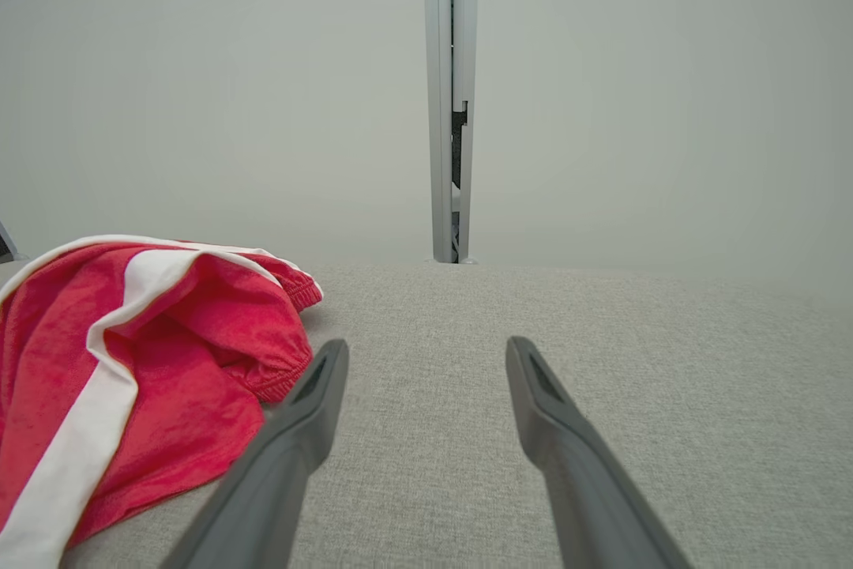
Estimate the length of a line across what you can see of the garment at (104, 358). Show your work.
True size ≈ 14.4 cm
Opposite edges: (46, 253), (178, 493)
Size in pixels = √((178 - 46)² + (493 - 253)²) = 274 px
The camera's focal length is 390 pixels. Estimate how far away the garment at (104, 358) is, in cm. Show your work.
Distance = focal length · true size / size in pixels = 390 · 14.4 / 274 = 20.5 cm
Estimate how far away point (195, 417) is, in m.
0.20
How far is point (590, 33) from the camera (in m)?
0.52
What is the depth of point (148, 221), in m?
0.77
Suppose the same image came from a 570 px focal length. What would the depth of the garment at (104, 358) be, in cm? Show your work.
Distance = focal length · true size / size in pixels = 570 · 14.4 / 274 = 30.0 cm
